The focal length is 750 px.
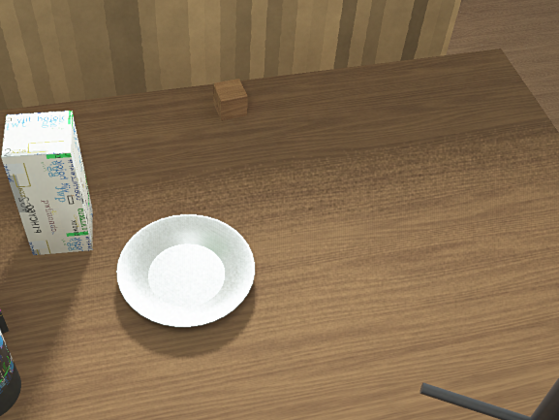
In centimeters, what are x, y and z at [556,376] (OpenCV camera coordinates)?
(32.2, 19.4, 88.1)

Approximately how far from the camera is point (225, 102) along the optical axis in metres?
1.100

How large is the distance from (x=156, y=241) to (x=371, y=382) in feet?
1.057

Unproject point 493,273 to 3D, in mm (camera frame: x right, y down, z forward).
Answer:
(275, 81, 973)

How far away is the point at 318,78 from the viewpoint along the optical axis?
3.946 feet

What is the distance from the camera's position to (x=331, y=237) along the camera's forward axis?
0.995 meters

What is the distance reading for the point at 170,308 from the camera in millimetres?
900

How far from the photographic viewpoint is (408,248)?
3.249ft

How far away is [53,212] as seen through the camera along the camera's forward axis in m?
0.893

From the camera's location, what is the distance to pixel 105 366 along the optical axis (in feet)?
2.806

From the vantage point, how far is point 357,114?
115.2cm

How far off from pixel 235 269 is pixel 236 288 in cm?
3.1

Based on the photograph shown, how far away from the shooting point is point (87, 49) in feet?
4.229

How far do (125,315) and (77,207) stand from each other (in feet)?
0.467

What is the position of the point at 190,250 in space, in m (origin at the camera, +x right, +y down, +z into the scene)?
(-0.115, 0.052, 0.963)
